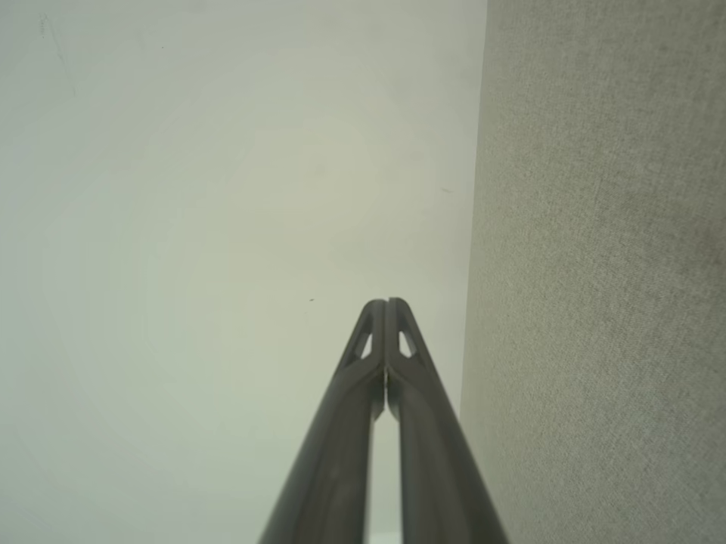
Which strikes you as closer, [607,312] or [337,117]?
[607,312]

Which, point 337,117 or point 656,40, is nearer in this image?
point 656,40

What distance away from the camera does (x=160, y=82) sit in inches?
17.26

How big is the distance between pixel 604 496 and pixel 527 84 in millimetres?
262

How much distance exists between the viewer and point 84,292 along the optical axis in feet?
1.741

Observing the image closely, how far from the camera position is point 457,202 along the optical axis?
0.492 metres

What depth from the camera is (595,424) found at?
181 millimetres

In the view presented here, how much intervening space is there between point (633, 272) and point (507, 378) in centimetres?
18.8

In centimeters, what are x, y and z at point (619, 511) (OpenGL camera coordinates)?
(13.0, -12.2, -16.3)

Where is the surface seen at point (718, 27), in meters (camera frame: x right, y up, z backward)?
(0.116, 0.081, -0.110)

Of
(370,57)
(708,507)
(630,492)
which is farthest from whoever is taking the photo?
(370,57)

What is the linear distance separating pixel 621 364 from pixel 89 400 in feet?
2.361

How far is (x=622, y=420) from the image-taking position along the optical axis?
0.529 ft

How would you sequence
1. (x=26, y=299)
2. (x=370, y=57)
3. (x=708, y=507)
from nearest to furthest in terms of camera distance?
(x=708, y=507), (x=370, y=57), (x=26, y=299)

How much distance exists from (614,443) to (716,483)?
0.183 ft

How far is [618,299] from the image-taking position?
0.163 meters

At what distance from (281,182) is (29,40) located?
0.297 metres

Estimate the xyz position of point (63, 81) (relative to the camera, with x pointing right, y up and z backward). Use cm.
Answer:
(-32.6, 20.8, -43.9)

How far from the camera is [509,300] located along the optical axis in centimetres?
30.1

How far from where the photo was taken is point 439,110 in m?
0.458

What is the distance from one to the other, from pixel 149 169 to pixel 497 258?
41.1cm

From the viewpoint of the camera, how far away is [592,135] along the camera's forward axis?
179 mm
